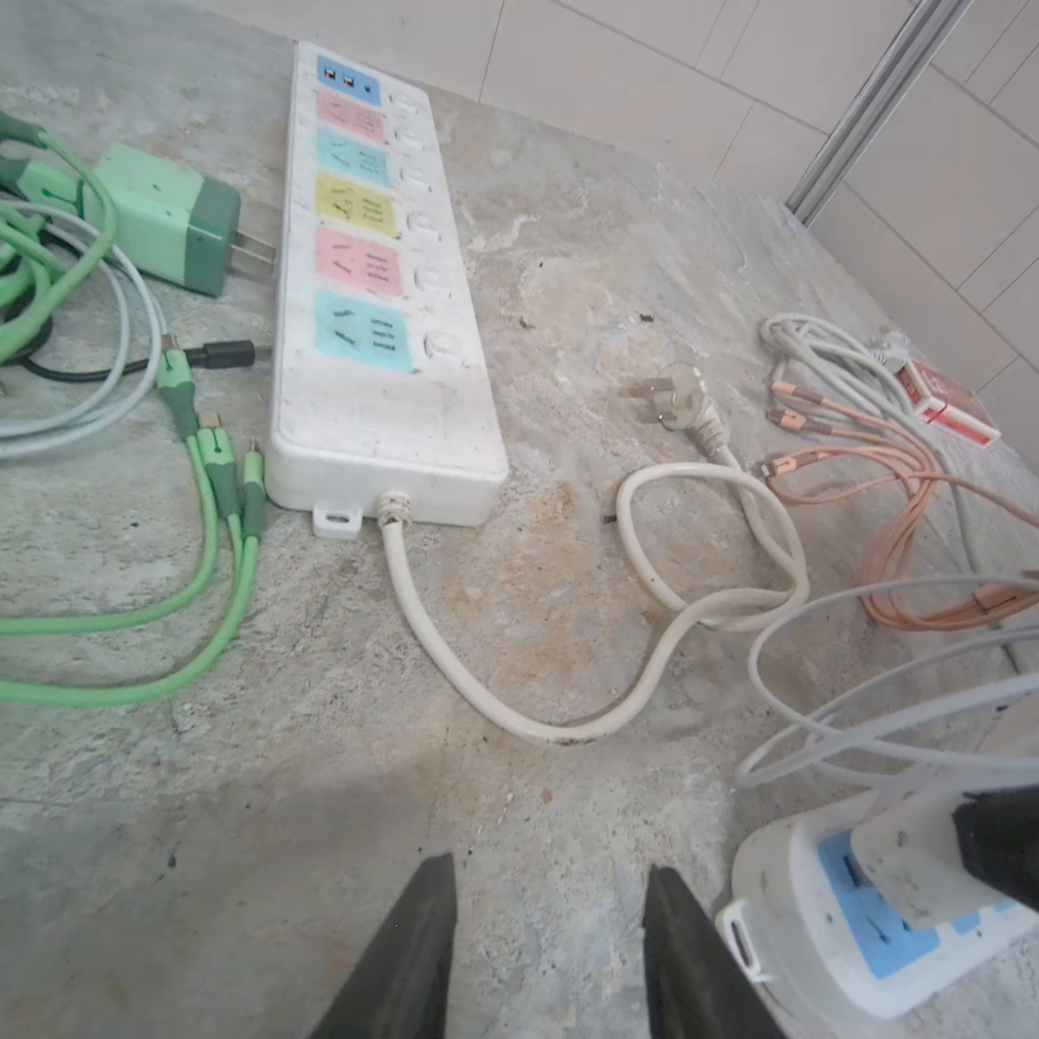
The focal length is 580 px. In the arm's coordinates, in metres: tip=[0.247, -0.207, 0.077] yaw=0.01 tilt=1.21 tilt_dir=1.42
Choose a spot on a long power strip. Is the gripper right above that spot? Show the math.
Long power strip: pixel (386, 420)
Spot straight below the gripper: (426, 961)
Error right in the image ≈ -0.041 m
Error up in the image ≈ 0.137 m
Image right, in the arm's axes = (cos(yaw), sin(yaw)) = (cos(0.01), sin(0.01)) = (1.000, 0.010)
Image up, in the arm's axes = (-sin(yaw), cos(yaw)) = (-0.010, 1.000)
Move = error right × image right + error up × image up = -0.041 × (1.000, 0.010) + 0.137 × (-0.010, 1.000) = (-0.042, 0.137) m
Goal = tip + move = (0.247, -0.207) + (-0.042, 0.137) = (0.205, -0.070) m
Length of the move = √((-0.042)² + 0.137²) = 0.143 m
Lined up (within 0.02 m)? 0.143 ≥ 0.02, so no
